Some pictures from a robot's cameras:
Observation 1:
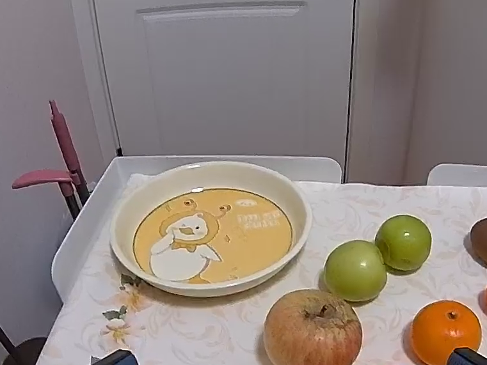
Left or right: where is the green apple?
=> Right.
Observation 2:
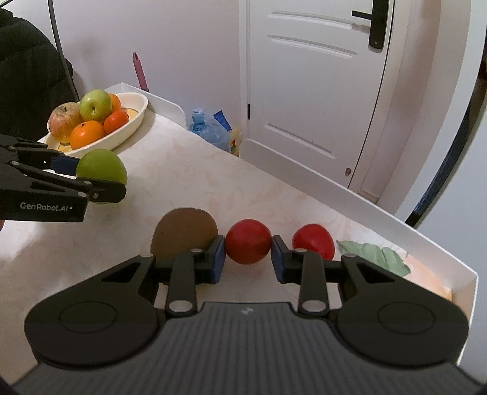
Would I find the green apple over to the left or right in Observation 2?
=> Left.
